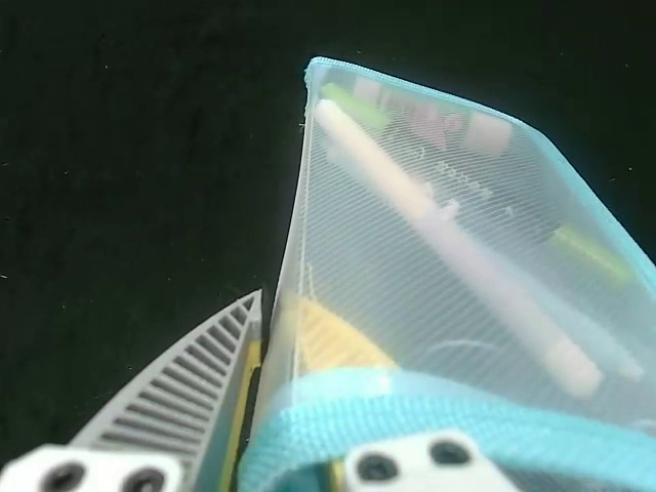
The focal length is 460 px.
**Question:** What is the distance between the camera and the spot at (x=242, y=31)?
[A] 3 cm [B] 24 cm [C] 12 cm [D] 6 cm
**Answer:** B

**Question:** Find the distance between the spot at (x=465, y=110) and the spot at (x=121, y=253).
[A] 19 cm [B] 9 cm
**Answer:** A

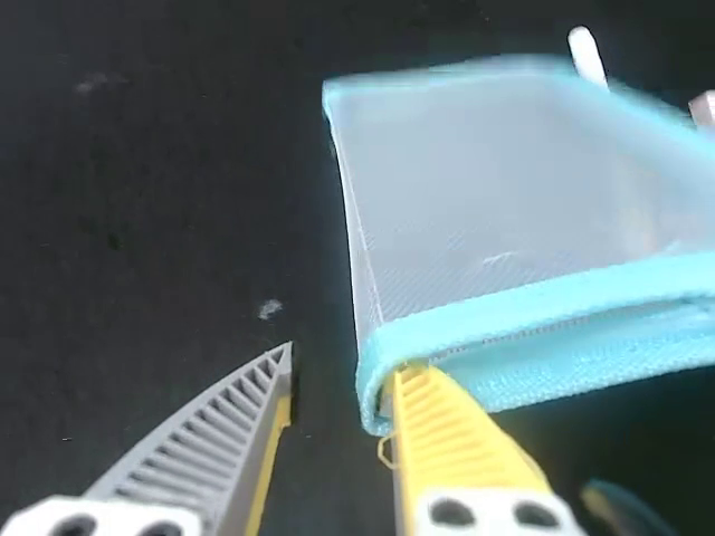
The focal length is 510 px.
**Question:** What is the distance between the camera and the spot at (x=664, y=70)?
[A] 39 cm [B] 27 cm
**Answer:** B

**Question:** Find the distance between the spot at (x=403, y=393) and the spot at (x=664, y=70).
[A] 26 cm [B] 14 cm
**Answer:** A

